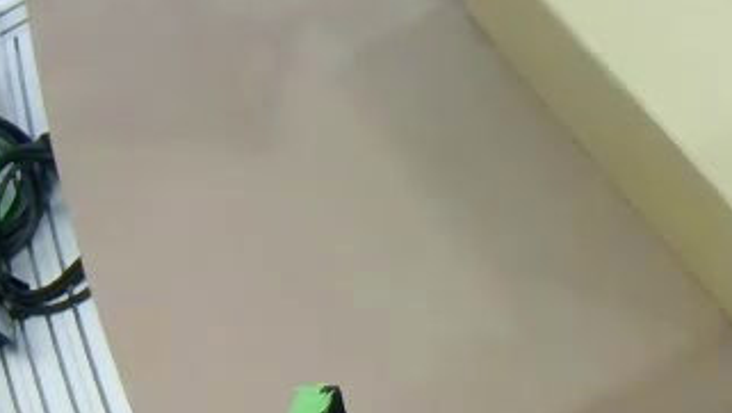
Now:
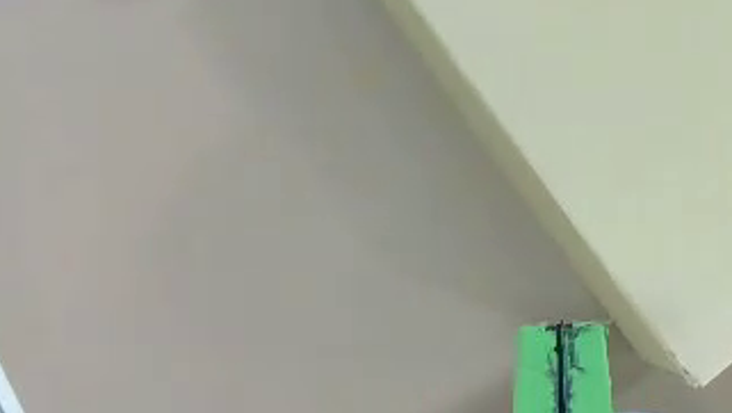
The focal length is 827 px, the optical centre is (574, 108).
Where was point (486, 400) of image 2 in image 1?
[611, 402]
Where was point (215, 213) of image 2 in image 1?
[356, 232]
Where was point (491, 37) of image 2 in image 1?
[612, 22]
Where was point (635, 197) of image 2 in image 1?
out of view
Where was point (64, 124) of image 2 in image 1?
[217, 160]
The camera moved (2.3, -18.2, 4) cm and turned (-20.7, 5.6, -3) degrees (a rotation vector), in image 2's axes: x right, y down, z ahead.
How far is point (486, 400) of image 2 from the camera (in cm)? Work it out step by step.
Match in image 1: (611, 402)
Lens distortion: too large to triangulate
Depth ≈ 47.6 cm
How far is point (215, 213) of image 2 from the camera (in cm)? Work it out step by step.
Match in image 1: (356, 232)
Lens distortion: too large to triangulate
Depth ≈ 47.1 cm
